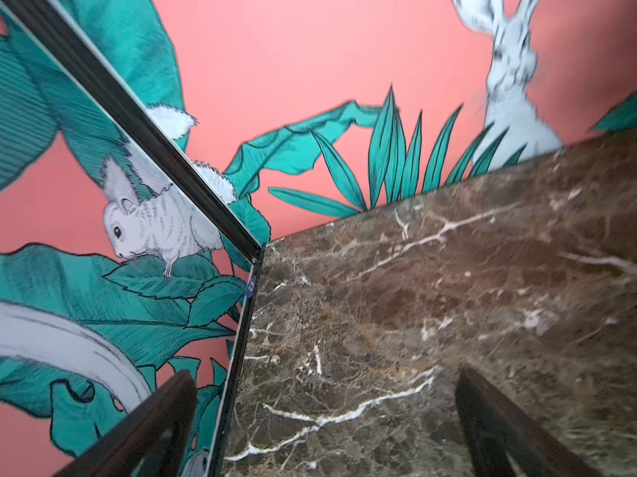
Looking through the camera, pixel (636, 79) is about 14.7 in away.
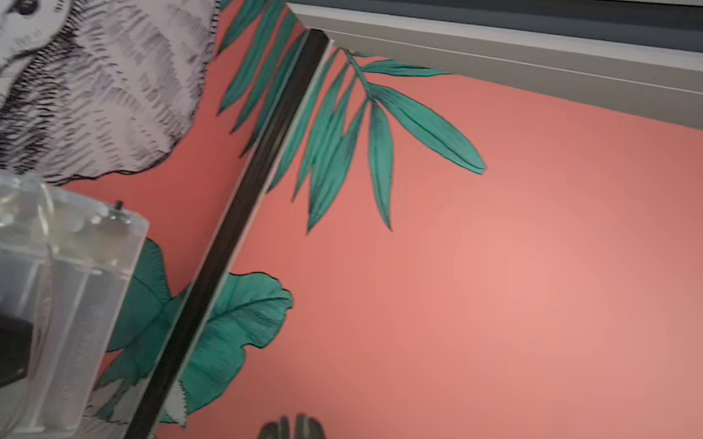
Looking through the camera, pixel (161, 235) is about 23.9 in away.
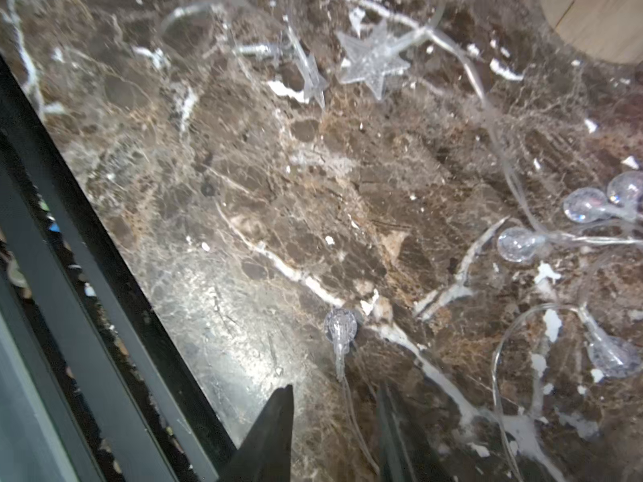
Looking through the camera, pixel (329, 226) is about 6.0 in away.
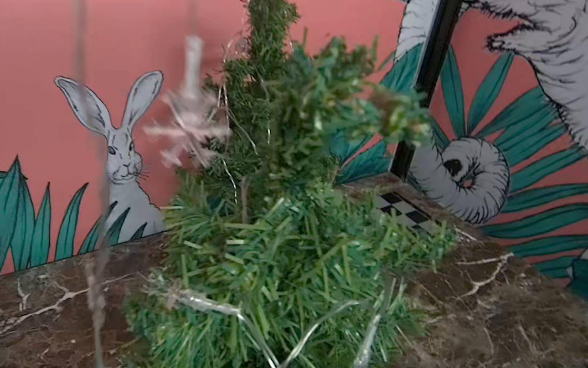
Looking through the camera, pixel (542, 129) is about 30.2 in away.
